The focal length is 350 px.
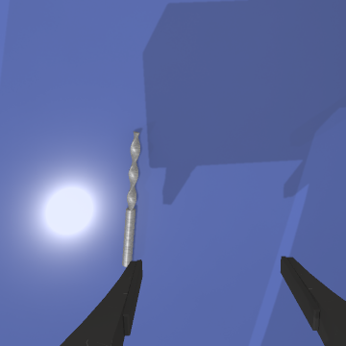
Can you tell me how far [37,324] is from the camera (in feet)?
0.613

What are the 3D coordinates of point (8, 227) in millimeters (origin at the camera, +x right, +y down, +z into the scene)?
(-79, 26, 173)

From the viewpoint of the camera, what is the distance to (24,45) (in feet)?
0.501

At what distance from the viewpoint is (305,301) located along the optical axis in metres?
0.108

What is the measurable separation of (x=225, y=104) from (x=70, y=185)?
82 millimetres

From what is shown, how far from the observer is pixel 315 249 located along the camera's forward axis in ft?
0.594

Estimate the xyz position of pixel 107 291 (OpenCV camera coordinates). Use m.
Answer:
(-0.034, 0.061, 0.183)

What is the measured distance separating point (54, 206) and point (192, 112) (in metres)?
0.079

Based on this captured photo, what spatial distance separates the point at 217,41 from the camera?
0.154 metres

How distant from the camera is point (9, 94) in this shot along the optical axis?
0.158 metres

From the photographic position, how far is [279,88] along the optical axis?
0.160 m

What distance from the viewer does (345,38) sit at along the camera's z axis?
15.6cm

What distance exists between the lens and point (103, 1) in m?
0.149

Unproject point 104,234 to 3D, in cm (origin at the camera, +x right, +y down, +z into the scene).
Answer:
(-3.3, 3.0, 17.5)
